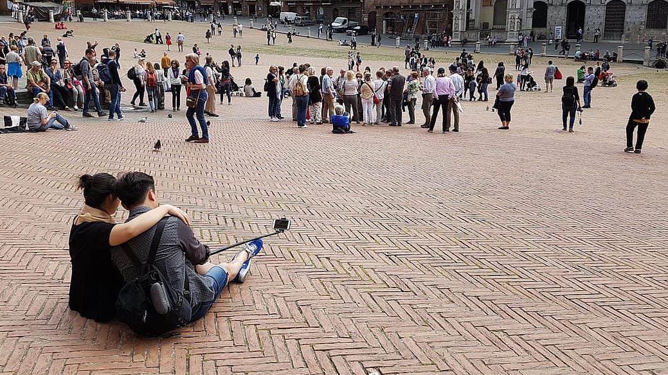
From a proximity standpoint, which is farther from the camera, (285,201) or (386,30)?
(386,30)

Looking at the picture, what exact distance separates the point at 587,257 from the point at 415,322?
267 cm

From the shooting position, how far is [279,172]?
10.9 meters

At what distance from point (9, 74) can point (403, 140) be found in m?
13.1

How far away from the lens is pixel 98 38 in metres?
47.1

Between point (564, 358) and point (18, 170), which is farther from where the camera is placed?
point (18, 170)

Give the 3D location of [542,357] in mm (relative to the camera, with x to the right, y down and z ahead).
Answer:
(1424, 1167, 4525)

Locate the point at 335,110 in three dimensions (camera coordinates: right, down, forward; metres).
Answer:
(0.03, -1.89, 16.49)

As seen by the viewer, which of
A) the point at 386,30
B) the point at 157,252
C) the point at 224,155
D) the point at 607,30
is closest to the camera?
the point at 157,252

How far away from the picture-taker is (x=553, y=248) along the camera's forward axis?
7069mm

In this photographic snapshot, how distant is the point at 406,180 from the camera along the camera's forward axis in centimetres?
1061

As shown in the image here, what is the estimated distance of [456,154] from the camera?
1372cm

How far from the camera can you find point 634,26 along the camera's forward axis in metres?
54.6

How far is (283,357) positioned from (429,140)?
38.9ft

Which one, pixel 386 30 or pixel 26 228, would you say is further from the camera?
pixel 386 30

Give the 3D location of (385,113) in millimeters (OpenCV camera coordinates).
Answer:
(1501, -2165, 19490)

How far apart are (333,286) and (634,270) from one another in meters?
3.01

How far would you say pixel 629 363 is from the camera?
4486 mm

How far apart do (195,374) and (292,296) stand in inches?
55.2

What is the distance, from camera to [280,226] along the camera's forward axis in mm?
6424

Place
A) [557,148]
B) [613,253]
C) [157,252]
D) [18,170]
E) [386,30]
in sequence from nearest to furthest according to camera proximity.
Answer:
[157,252], [613,253], [18,170], [557,148], [386,30]

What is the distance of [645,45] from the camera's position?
2099 inches

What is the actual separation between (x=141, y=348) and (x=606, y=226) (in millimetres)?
5875
